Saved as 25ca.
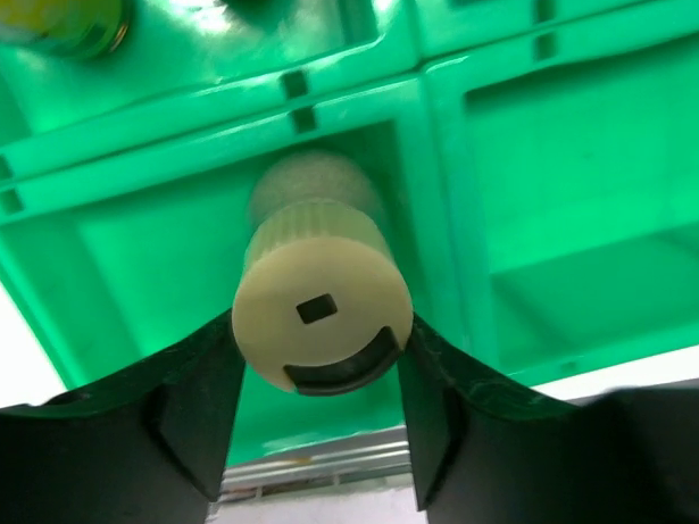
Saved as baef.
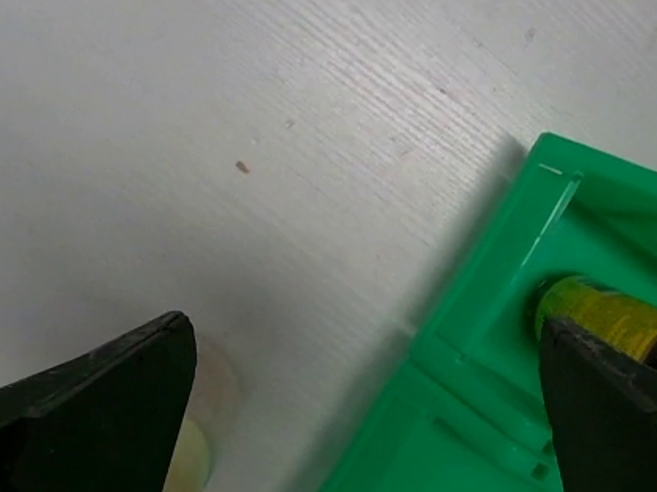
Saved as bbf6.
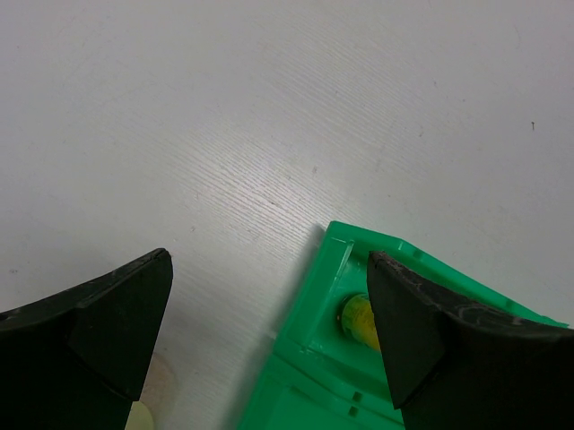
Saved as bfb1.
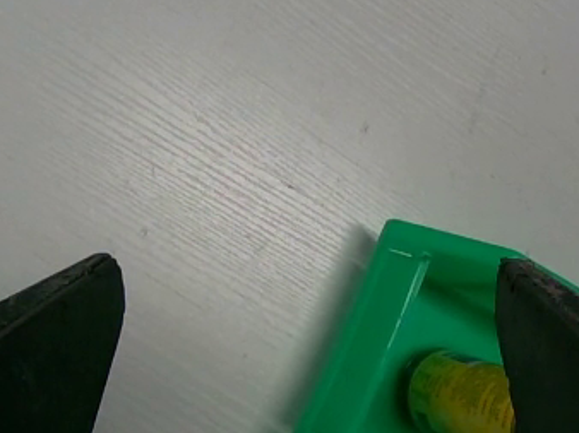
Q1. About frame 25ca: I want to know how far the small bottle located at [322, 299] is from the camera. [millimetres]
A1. The small bottle located at [322, 299] sits about 110 millimeters away.

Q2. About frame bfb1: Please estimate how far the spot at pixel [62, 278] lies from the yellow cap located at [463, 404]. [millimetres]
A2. Best guess: 209 millimeters.

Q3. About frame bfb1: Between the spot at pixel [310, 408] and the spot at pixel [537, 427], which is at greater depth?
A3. My answer is the spot at pixel [310, 408].

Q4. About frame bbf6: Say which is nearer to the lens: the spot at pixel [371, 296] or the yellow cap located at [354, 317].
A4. the spot at pixel [371, 296]

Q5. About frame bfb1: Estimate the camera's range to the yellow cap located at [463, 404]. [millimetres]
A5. About 287 millimeters from the camera.

